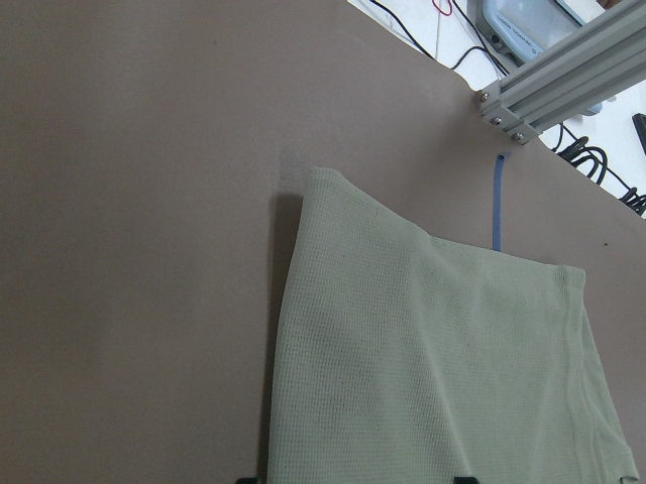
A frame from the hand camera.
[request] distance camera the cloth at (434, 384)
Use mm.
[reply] 320
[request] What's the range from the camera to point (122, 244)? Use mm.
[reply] 237
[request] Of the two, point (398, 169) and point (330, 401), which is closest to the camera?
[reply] point (330, 401)
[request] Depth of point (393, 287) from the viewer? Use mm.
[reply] 327
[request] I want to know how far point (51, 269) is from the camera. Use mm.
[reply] 216
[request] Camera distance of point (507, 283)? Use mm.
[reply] 400
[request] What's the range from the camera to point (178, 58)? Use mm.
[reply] 286
